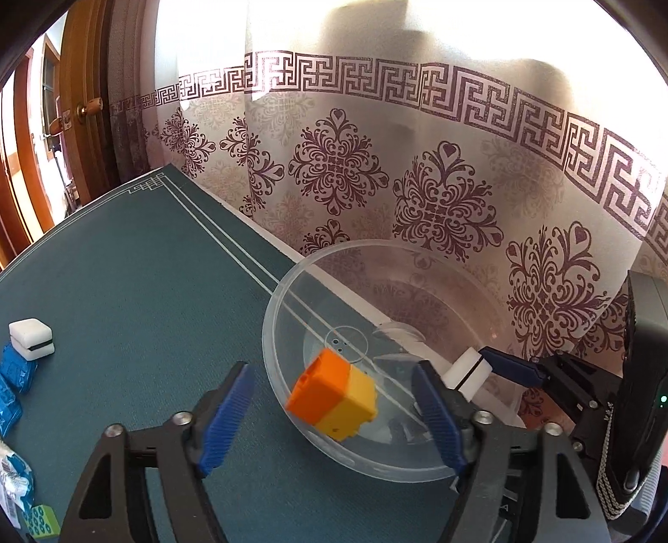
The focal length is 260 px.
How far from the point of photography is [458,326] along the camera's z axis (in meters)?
0.24

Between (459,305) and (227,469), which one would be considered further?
(459,305)

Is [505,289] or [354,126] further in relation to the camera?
[354,126]

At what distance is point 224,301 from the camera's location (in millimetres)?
230

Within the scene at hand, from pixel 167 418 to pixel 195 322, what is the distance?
9.0 centimetres

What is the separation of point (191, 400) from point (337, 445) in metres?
0.12

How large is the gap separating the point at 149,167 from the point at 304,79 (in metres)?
0.80

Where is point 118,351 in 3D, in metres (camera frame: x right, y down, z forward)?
(-0.199, 0.067, 0.171)

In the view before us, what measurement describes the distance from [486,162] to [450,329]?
16.2cm

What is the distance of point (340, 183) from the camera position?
0.33m

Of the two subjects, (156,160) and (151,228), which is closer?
(151,228)

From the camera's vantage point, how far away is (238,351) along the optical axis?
19.6cm

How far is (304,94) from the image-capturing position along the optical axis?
250 mm

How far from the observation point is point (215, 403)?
7.6cm

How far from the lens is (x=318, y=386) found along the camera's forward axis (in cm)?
10.1

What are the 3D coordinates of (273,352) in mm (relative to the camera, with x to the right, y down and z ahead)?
(-40, 53, 162)

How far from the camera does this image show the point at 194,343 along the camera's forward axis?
0.19 metres
